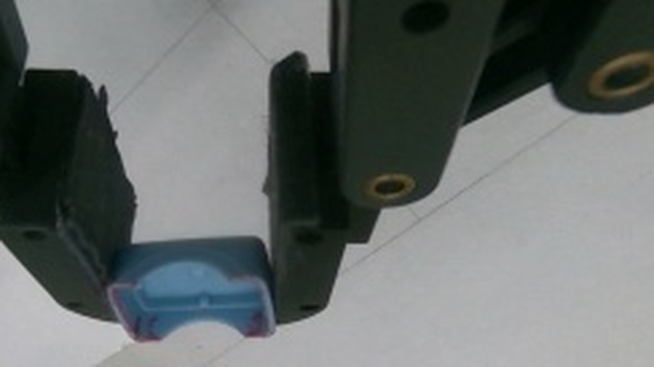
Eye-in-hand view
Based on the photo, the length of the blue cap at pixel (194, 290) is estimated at 2.3cm.
